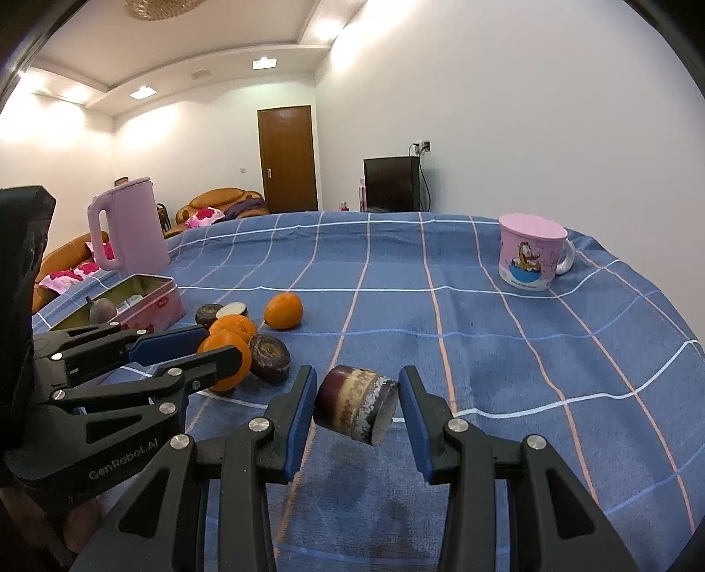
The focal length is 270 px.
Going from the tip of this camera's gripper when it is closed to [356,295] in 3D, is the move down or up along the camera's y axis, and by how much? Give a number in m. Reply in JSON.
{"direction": "up", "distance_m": 0.044}

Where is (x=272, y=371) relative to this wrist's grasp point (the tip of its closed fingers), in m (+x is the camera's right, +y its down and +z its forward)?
(-0.062, 0.013, 0.056)

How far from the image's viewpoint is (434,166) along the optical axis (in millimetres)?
1468

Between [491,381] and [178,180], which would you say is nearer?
[491,381]

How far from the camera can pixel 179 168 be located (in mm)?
3171

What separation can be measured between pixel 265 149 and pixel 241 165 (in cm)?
45.2

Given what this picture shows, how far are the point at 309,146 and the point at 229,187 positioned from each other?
1.44 m

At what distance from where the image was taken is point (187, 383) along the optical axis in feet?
0.34

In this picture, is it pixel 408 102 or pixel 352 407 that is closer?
pixel 352 407

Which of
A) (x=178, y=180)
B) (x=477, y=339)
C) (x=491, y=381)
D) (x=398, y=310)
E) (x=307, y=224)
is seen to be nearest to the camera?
(x=491, y=381)

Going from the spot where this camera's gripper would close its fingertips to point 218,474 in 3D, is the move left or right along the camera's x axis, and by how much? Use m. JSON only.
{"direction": "left", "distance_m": 0.042}

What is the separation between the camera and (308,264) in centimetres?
41.3

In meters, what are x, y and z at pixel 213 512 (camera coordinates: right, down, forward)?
(-0.077, 0.113, 0.098)

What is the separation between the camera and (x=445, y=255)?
402 mm

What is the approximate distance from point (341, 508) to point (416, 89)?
199.8 cm

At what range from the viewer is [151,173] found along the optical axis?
2994mm

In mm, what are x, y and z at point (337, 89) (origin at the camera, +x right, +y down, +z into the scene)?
(-223, -2613, 2548)

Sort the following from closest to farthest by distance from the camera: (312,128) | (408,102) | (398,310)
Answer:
(398,310), (408,102), (312,128)

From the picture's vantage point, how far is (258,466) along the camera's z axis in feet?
0.20

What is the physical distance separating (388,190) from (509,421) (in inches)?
73.77

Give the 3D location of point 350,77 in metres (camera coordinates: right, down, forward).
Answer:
(-0.053, -2.395, 2.128)

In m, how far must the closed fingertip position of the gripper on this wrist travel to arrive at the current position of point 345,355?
0.09

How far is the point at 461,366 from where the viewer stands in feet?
0.62

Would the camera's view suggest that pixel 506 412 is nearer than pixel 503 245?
Yes

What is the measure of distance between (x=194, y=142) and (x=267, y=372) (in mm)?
4575

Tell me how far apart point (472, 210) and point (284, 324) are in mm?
1330

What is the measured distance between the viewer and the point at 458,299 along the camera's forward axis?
0.29 meters
